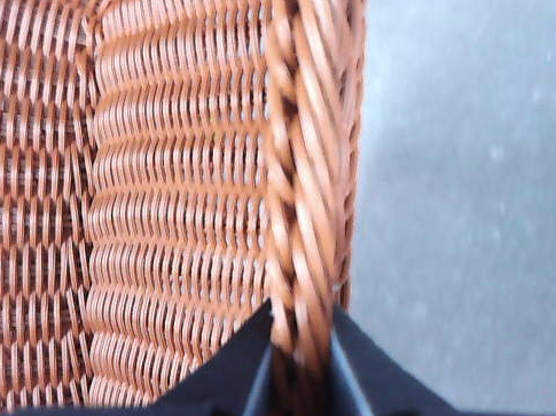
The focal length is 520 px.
Q: Could you work out the distance between the dark brown woven wicker basket @ (161, 166) and the surface at (471, 343) (millimetres)? A rough figure will do.
A: 326
Q: camera distance: the dark brown woven wicker basket @ (161, 166) less than the surface at (496, 226)? Answer yes or no.
A: yes
Q: So how far is the surface at (52, 38) from the surface at (496, 226) (millimetres)? A rough figure will do.
A: 391
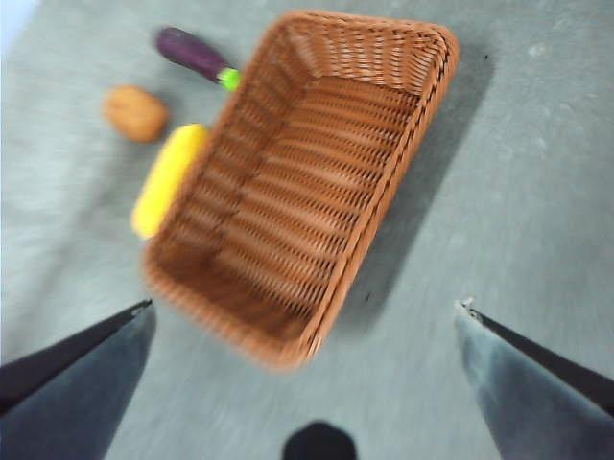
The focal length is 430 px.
Q: Could you work out the distance between the orange-brown potato @ (137, 112) and the yellow corn cob @ (170, 176) (millimetres)? A rough figure will do.
A: 99
Q: camera distance: the surface at (52, 178) less than the surface at (400, 286)? Answer yes or no.
A: no
Q: So how far is the purple eggplant @ (193, 54) from the brown wicker basket @ (307, 172) (millimetres)? A rough figure will do.
A: 208
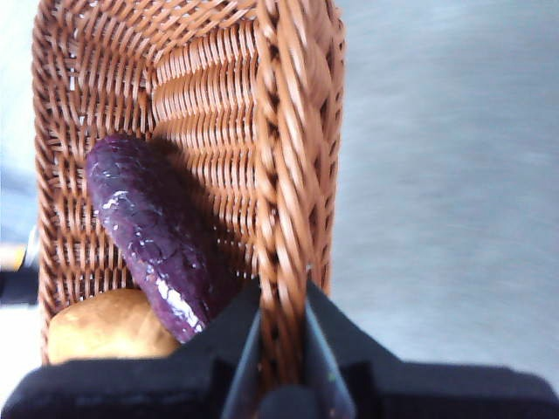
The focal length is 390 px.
Q: Could you work out the distance between the surface at (231, 19) and the eggplant @ (156, 236) (millimetres)? A rough figure will do.
A: 113
Q: camera distance: the surface at (139, 278) less than the surface at (520, 97)? Answer yes or no.
A: yes
Q: So how far is the surface at (139, 278) from the surface at (495, 44) (millimetres)? A rough figure will do.
A: 354
